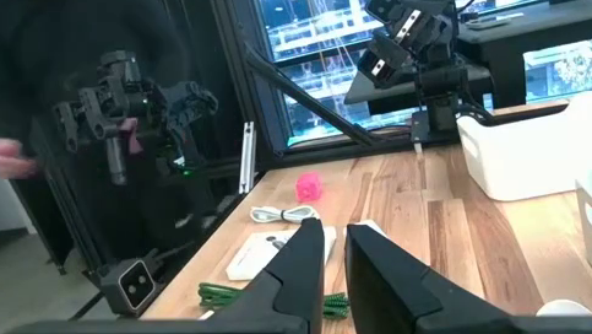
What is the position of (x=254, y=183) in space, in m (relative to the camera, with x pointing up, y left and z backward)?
(-0.032, 0.080, -0.772)

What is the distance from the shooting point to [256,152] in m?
0.822

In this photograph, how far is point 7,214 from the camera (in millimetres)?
2983

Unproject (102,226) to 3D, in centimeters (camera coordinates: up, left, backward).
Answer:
(-35.7, 116.2, -239.3)

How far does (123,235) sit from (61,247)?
0.476m

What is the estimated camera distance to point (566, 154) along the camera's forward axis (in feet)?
1.478

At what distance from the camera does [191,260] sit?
1.771ft

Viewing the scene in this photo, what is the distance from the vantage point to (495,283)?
357 millimetres

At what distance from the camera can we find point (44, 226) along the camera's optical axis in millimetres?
2489

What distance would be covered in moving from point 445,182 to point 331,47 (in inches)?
127.48

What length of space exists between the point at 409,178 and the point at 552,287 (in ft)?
0.977

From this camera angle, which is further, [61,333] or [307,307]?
[307,307]

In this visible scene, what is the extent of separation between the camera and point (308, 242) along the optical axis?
0.090 m

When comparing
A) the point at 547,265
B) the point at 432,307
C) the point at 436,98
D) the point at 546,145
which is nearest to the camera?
the point at 432,307

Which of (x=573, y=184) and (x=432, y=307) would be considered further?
(x=573, y=184)

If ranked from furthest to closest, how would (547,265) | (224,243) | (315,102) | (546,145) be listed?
(315,102) → (224,243) → (546,145) → (547,265)

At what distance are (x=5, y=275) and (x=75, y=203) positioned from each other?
1029mm

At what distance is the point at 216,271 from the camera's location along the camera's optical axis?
1.625ft

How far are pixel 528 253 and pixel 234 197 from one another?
485 mm

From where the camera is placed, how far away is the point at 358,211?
21.91 inches

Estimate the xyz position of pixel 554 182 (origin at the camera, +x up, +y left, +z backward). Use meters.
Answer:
(-0.018, -0.306, -0.464)

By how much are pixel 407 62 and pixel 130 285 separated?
1.510 ft

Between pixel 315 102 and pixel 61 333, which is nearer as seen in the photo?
pixel 61 333
